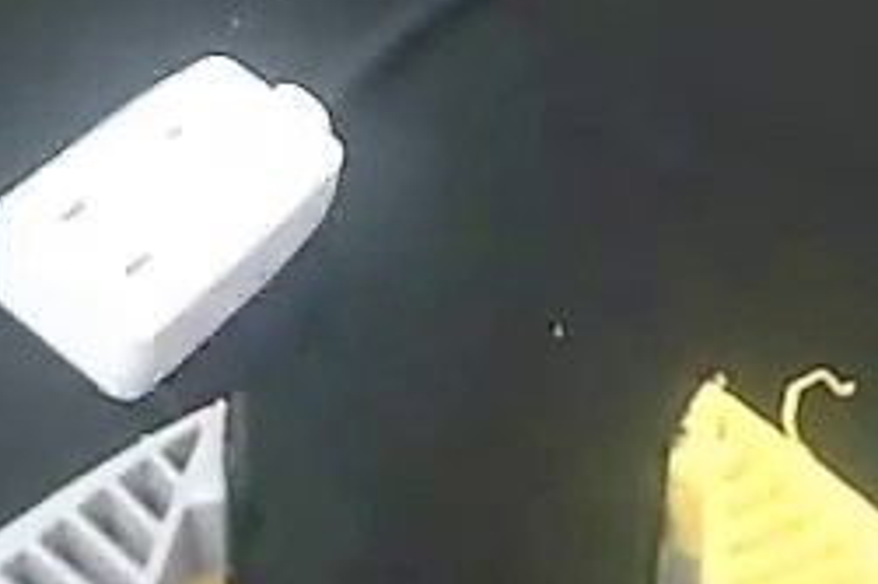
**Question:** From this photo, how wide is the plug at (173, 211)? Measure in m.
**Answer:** Something like 0.033 m.

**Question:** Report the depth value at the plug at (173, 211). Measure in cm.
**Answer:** Estimated at 22.2 cm.

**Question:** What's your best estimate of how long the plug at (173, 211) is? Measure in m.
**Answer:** Maybe 0.054 m.

